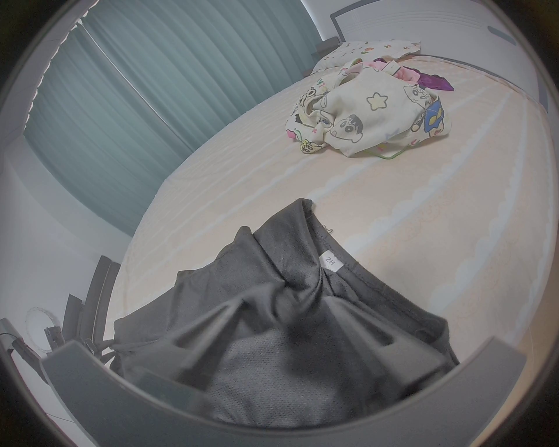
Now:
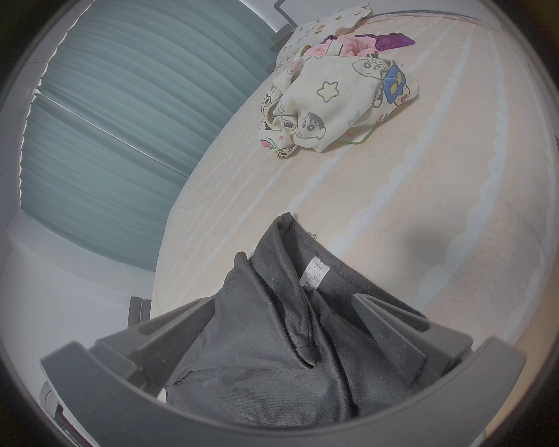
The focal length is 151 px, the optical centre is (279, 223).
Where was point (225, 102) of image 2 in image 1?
[252, 89]
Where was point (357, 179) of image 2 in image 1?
[382, 188]
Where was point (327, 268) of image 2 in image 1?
[341, 264]
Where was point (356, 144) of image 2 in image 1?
[384, 159]
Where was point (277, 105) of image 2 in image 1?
[320, 100]
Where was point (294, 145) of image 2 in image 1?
[324, 142]
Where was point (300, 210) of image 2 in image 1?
[318, 203]
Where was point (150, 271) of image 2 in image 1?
[127, 234]
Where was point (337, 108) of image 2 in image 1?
[380, 119]
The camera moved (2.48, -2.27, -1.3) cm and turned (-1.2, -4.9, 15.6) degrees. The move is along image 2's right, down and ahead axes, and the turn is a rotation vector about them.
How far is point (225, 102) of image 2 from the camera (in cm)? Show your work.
In image 1: (252, 89)
Lens distortion: too large to triangulate
Depth by eye ≈ 111.0 cm
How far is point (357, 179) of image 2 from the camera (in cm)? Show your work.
In image 1: (382, 188)
Lens distortion: too large to triangulate
Depth by eye ≈ 13.9 cm
